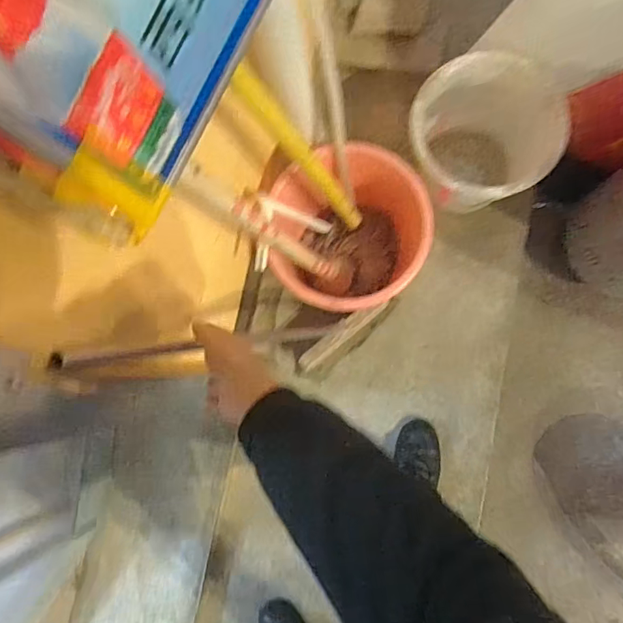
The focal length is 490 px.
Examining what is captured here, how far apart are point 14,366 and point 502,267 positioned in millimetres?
1052

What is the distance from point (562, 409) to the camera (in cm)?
123.5

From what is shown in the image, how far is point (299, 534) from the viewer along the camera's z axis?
36.4cm

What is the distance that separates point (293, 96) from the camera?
86.5 centimetres

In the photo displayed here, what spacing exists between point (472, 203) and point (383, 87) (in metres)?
0.39

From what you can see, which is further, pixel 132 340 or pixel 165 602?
pixel 165 602

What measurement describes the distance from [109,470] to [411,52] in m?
1.24

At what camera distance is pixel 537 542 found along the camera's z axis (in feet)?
3.98

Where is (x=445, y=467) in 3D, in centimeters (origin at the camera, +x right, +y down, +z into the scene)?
(31.3, 36.4, 114.3)

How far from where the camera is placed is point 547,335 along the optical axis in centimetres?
121.1

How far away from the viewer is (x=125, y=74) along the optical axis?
0.33 m

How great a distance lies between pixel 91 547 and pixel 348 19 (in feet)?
4.59

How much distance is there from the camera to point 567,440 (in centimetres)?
122.7

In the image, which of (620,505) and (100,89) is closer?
(100,89)

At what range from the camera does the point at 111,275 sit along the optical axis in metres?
0.53

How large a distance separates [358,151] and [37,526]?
1080 mm

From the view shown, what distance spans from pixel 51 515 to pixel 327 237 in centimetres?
88.4

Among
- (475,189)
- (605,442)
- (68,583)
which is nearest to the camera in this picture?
(475,189)

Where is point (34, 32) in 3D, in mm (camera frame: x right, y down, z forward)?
(-147, -149, 261)

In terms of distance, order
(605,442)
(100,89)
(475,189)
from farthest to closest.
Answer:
(605,442) → (475,189) → (100,89)

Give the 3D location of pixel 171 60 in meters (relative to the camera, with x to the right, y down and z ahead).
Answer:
(-0.103, -0.184, 0.360)

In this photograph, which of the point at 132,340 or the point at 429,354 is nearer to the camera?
the point at 132,340

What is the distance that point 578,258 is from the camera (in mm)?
1157
